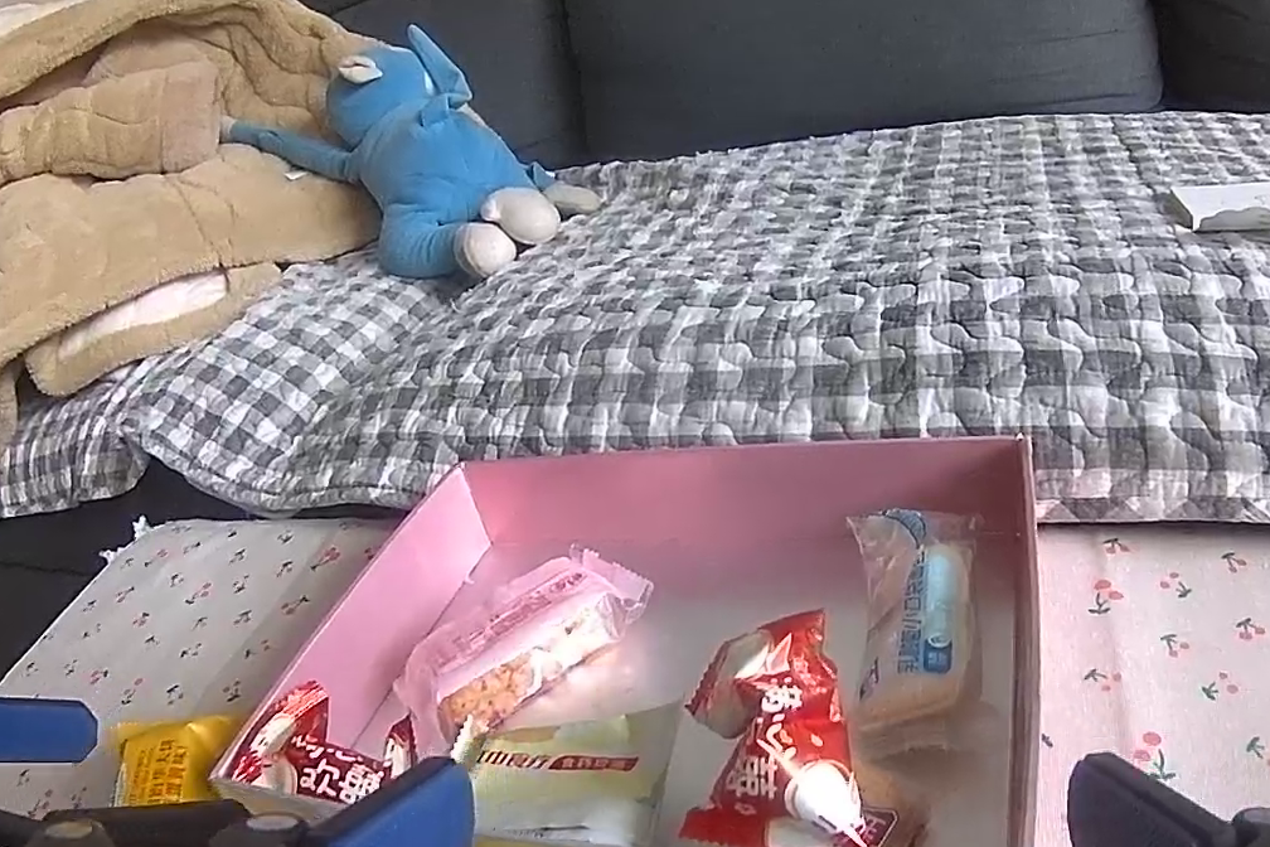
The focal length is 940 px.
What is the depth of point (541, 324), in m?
0.502
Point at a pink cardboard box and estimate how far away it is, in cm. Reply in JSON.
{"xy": [738, 540], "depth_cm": 40.2}
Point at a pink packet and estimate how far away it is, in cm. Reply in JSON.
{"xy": [486, 659], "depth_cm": 32.5}
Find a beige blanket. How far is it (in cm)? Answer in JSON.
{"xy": [108, 238], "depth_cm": 64.0}
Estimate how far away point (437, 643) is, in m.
0.334
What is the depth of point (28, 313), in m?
0.573
